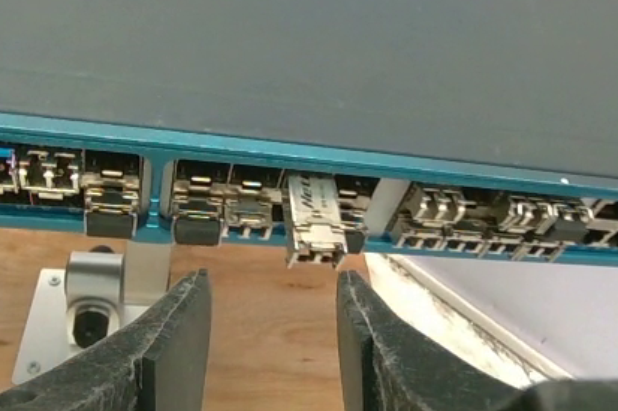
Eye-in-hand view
How far from the camera would you say the silver bracket at (115,286) is? I need it in m.
0.381
Should the end effector go left or right so it's aligned with the silver bracket at (115,286)?
left
